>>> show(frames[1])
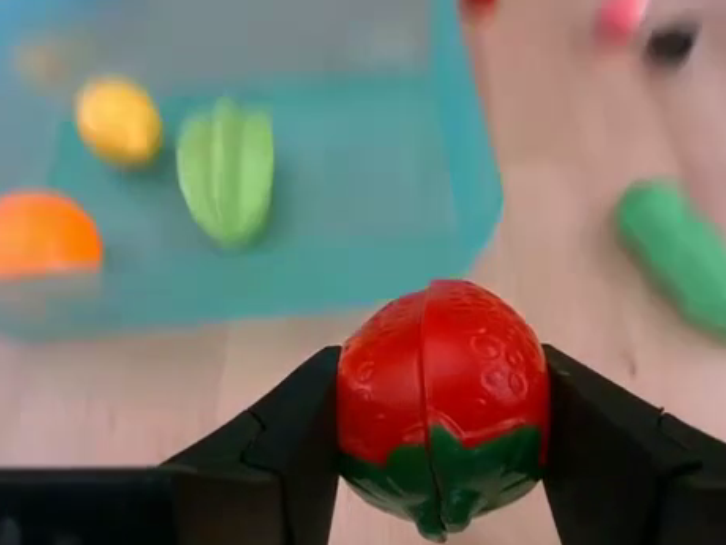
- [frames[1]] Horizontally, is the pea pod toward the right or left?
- Left.
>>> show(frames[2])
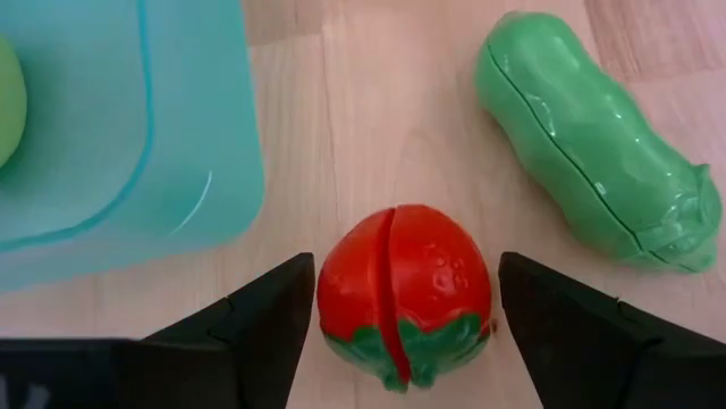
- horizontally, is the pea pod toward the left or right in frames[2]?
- Right.
